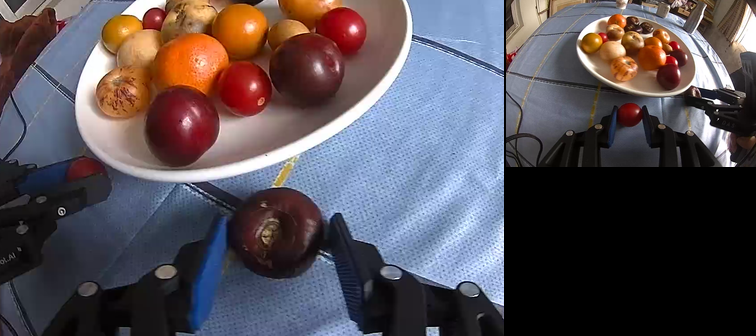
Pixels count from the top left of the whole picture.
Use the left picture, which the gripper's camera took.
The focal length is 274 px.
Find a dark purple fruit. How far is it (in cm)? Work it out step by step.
Position in the image: (276, 232)
Edge pixels: (251, 270), (301, 193)
Size in the image = √((301 - 251)² + (270 - 193)²) = 92 px
Actual size ≈ 4.0 cm
Depth = focal length × actual size / size in the image = 274 × 4.0 / 92 = 11.9 cm
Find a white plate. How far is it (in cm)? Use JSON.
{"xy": [376, 27], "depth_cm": 16.3}
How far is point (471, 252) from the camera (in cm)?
10.5
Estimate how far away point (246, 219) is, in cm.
11.4
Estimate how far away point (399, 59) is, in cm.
12.4
